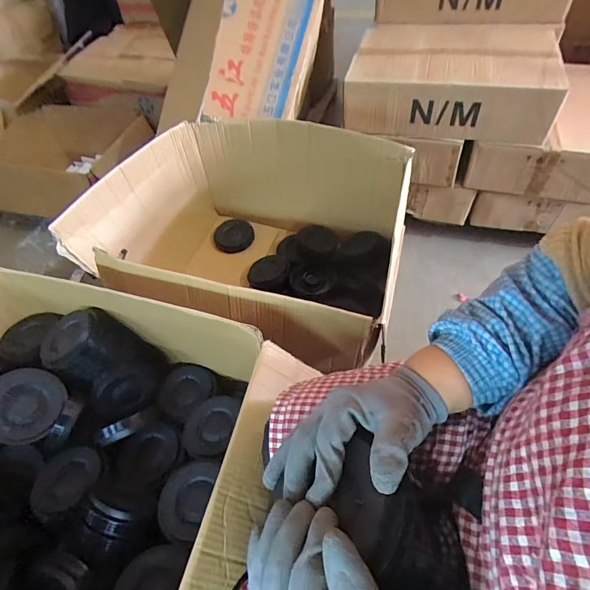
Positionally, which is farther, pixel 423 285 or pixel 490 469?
pixel 423 285

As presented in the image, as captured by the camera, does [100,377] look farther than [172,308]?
Yes

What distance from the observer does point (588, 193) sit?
1.343 m

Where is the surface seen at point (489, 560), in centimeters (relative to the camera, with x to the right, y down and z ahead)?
(12.7, 17.4, 25.2)

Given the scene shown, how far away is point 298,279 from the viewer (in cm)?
104.0

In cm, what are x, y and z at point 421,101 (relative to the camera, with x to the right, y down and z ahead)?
(43.3, -65.9, 131.4)

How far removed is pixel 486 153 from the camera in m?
1.369

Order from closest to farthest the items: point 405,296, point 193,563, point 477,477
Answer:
point 477,477
point 193,563
point 405,296

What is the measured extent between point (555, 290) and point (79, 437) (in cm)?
76.0

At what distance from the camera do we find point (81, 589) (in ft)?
1.646

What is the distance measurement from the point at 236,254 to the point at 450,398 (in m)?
0.918

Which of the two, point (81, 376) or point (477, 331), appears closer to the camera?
point (477, 331)

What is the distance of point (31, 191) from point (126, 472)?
1.422 m

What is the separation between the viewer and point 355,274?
1035 millimetres

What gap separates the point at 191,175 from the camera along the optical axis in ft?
3.465

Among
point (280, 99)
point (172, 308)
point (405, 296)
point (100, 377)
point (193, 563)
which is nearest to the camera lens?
point (193, 563)

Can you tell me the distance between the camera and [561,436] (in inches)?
8.46

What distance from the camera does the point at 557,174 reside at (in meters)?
1.320

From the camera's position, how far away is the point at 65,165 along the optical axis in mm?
2066

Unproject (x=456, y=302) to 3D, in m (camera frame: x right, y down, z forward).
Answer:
(0.624, 0.030, 1.488)

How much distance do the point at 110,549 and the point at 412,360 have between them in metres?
0.502

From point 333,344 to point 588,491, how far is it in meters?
0.532

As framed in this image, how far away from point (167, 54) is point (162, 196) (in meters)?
1.064
